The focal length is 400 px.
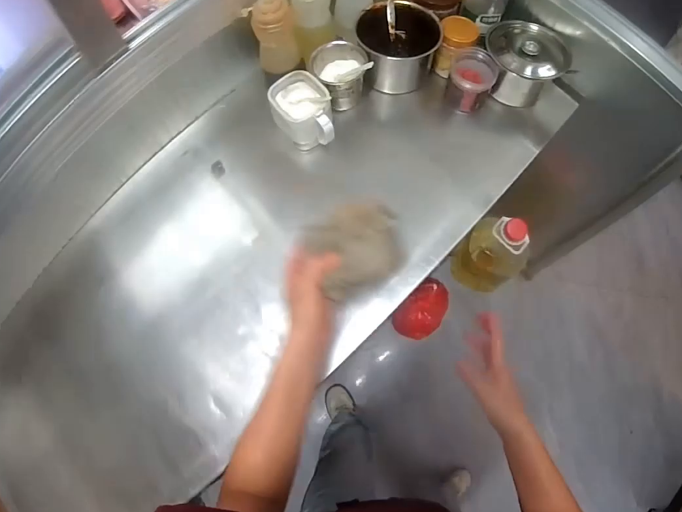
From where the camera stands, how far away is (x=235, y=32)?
1.890 ft

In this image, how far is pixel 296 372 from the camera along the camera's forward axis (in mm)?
421

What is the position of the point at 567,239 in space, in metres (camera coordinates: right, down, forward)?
(0.845, -0.044, 1.336)

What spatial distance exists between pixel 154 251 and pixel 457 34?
64.5cm

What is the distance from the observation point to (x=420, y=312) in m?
1.31

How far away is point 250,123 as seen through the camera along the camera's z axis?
27.62 inches

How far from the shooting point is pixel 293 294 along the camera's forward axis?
0.42 metres

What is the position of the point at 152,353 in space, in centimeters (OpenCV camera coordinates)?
(-30.6, 16.3, 58.6)

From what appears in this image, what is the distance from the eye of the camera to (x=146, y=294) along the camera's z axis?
0.61m

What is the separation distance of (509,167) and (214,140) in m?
0.59

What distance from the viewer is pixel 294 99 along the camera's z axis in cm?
63.3

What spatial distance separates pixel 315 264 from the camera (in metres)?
0.41

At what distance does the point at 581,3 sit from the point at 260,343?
0.78 m

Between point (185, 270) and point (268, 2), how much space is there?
42.5cm

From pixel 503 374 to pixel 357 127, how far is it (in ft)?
1.68

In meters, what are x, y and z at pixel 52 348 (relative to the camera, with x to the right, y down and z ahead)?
(-0.545, 0.189, 0.596)

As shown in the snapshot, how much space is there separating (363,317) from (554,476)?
380 millimetres

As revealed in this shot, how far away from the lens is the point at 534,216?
4.209 feet
